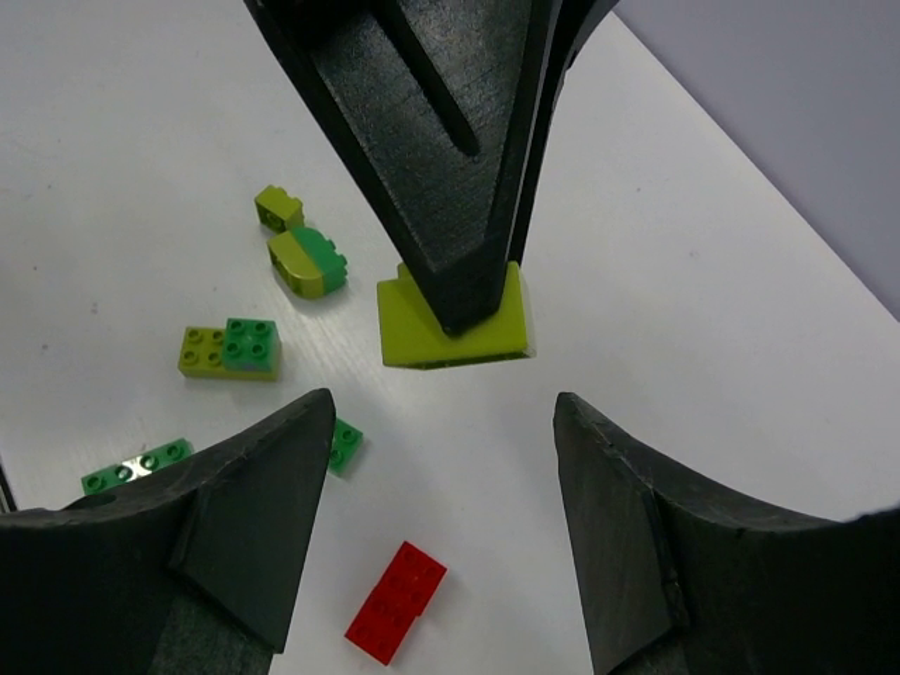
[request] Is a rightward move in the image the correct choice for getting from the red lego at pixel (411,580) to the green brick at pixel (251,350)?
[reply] no
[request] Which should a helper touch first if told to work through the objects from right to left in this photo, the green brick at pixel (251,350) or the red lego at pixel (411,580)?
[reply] the red lego
